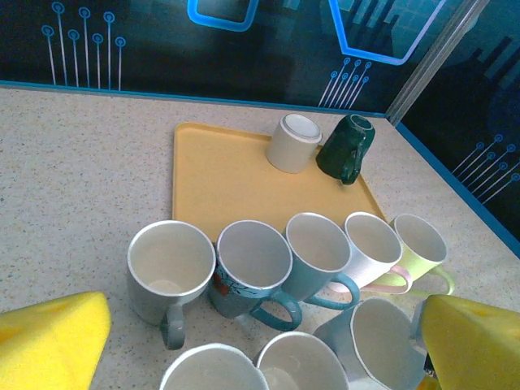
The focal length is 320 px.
Imagine looking back at the camera from the far side of the scene. Would the lime-green mug at (x=421, y=244) be on your right or left compared to the dark blue mug at (x=252, y=268)? left
Which side of the dark blue mug at (x=252, y=268) is the midpoint between the grey mug at (x=171, y=268) and the dark blue mug at (x=252, y=268), right or left? left
If I tell a helper to swap the grey mug at (x=171, y=268) with the lime-green mug at (x=421, y=244), in which direction would they carry the grey mug at (x=171, y=268) across the image, right or left? right
